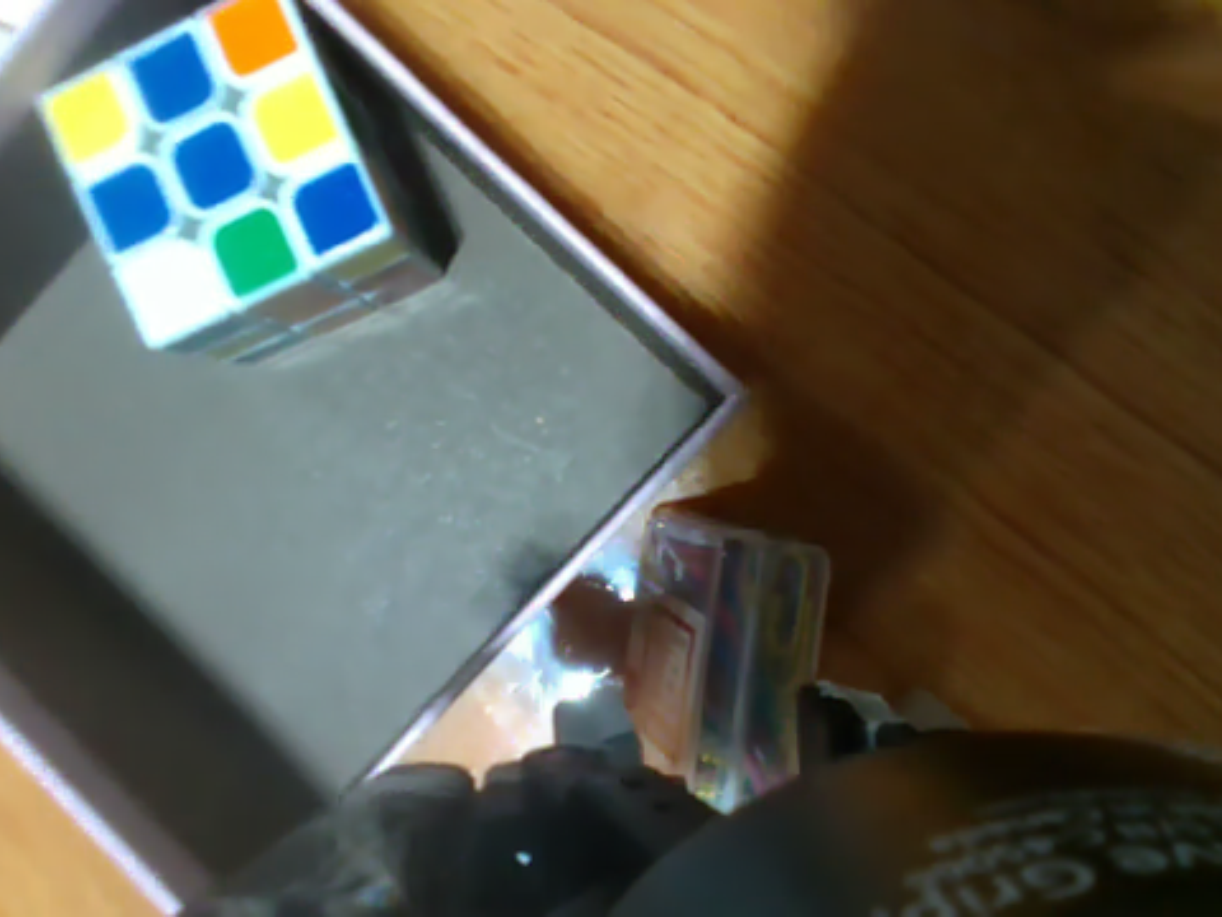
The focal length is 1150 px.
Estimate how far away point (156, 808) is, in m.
0.23
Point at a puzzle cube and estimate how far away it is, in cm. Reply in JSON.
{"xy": [243, 202], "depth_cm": 22.5}
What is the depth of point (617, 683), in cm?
27.8
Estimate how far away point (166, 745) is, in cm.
25.2
